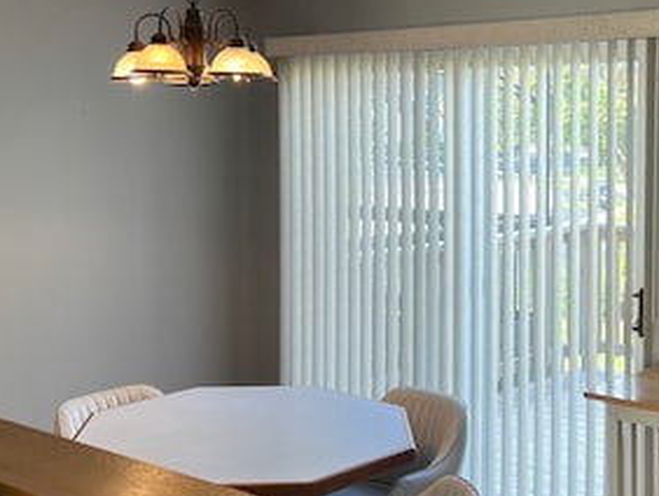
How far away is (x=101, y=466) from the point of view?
159cm

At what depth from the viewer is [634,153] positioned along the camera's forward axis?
371cm

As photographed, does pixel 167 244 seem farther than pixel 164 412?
Yes

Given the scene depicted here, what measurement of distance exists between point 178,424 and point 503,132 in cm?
159

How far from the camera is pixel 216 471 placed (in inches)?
121

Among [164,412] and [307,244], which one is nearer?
[164,412]

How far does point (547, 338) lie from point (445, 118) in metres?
0.95

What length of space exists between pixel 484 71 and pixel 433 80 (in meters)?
0.26

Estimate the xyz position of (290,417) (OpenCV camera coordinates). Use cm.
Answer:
(-12, 55, 366)

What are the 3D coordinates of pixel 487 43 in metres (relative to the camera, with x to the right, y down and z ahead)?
(0.59, -0.76, 4.02)

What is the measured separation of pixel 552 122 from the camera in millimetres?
3904

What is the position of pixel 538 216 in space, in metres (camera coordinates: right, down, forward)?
(0.77, -0.12, 3.99)

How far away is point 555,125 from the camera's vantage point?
3.90m

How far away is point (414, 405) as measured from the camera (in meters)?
3.77

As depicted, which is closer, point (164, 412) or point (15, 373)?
point (164, 412)

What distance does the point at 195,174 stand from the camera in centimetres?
494

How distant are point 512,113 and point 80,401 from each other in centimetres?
184

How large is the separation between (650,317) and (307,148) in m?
1.74

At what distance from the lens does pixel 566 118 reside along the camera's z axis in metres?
3.87

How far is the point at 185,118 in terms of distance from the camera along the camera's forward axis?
4.88m

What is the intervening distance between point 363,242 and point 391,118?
54cm
